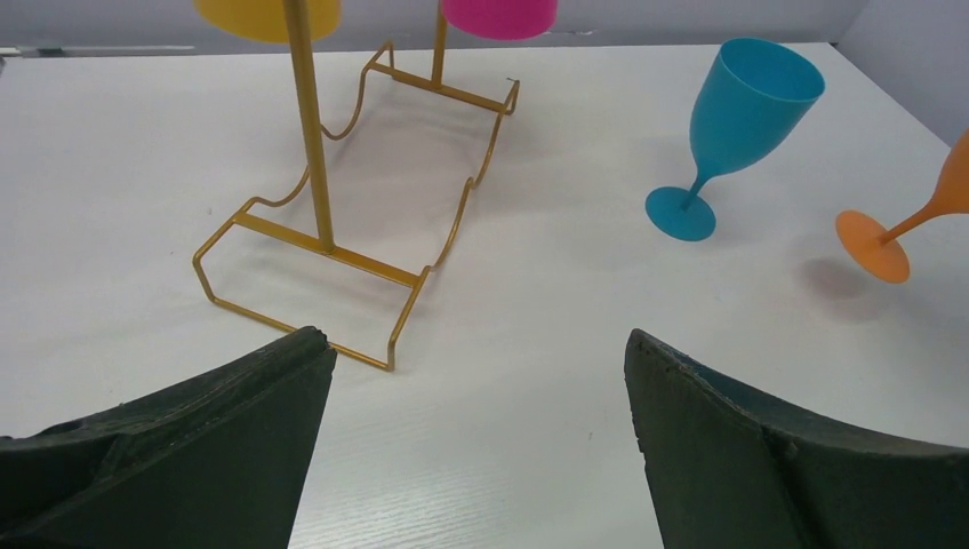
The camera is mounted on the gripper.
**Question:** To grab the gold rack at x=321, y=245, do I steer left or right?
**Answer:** Left.

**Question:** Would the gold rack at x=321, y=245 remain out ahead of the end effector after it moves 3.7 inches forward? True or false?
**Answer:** True.

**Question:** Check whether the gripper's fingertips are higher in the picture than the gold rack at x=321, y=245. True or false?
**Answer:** False.

